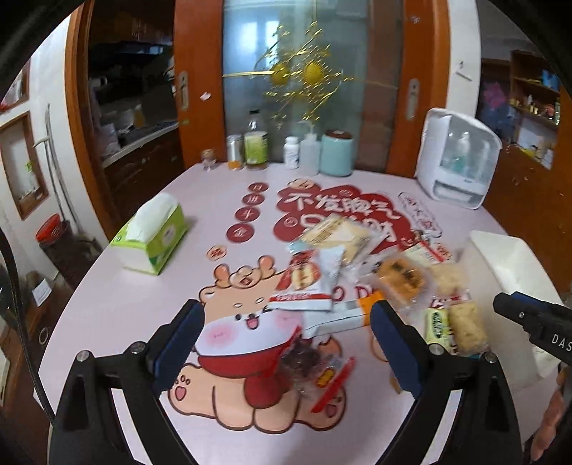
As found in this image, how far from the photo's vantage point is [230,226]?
0.444m

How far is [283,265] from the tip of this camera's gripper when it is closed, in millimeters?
233

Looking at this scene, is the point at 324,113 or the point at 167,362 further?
the point at 324,113

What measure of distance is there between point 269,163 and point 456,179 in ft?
2.076

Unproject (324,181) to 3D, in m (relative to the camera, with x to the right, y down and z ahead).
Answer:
(0.120, -0.183, 0.631)

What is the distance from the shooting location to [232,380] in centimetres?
21.6

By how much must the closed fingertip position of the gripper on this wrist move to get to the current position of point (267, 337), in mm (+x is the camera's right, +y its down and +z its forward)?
(-22, 86, 133)

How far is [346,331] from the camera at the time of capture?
10.67 inches

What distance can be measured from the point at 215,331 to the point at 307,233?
0.226 metres

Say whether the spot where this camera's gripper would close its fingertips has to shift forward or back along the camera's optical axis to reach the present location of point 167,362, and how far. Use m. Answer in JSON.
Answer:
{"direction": "back", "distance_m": 0.064}

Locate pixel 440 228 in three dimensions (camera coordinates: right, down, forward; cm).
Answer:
(40.8, -3.8, 46.8)

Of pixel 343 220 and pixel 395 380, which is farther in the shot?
pixel 343 220

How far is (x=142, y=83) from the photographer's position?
56.57 inches

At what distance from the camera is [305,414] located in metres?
0.186

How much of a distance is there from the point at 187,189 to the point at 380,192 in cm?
56.7

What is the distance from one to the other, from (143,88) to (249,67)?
1885 millimetres

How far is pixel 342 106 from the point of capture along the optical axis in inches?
24.58

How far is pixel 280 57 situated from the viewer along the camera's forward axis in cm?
52.7

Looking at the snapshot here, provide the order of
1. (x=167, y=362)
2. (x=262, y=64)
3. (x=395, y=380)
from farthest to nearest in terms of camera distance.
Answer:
(x=262, y=64)
(x=395, y=380)
(x=167, y=362)

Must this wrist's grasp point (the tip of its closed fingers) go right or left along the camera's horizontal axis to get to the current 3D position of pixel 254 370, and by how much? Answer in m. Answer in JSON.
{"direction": "left", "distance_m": 0.036}

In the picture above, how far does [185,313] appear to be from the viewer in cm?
9.2

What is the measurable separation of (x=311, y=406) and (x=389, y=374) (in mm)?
105

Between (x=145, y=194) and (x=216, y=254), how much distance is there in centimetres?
139.7

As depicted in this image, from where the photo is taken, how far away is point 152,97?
1.600 meters

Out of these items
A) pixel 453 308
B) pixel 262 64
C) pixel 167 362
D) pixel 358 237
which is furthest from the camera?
pixel 262 64

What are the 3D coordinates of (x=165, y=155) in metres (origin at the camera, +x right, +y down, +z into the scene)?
(-1.004, -0.733, 1.555)
